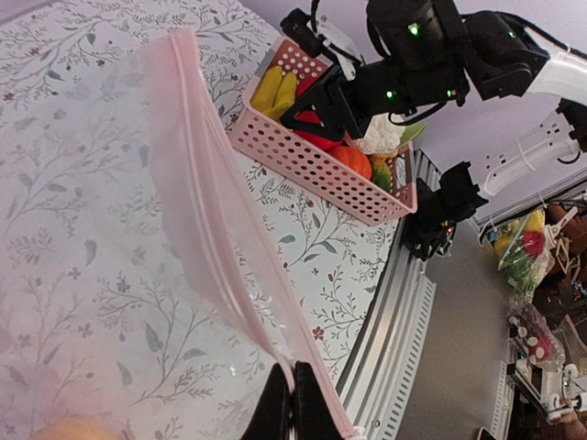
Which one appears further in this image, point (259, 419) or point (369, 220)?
point (369, 220)

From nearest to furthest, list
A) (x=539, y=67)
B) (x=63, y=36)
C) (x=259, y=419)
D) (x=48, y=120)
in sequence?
(x=259, y=419)
(x=539, y=67)
(x=48, y=120)
(x=63, y=36)

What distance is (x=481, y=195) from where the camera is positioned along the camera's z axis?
0.46 m

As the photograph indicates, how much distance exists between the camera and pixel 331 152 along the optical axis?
0.42 m

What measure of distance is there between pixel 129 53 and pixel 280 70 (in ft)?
0.79

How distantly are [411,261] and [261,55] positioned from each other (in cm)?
46.8

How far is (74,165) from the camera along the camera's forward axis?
11.12 inches

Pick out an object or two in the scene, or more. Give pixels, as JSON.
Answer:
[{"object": "pink zipper", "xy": [234, 211]}]

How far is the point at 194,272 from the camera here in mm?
315

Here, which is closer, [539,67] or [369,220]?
[539,67]

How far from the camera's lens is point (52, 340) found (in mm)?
210

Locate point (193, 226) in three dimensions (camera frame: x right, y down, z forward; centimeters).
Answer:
(-10.7, 1.2, 33.6)

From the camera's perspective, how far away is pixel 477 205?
0.47 meters

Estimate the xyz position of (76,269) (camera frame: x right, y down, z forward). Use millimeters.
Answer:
(-205, 52, 248)

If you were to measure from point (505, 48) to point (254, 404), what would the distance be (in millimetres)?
421

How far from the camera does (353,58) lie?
1.028 ft

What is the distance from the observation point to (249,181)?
0.40 meters

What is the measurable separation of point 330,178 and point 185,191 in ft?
0.62
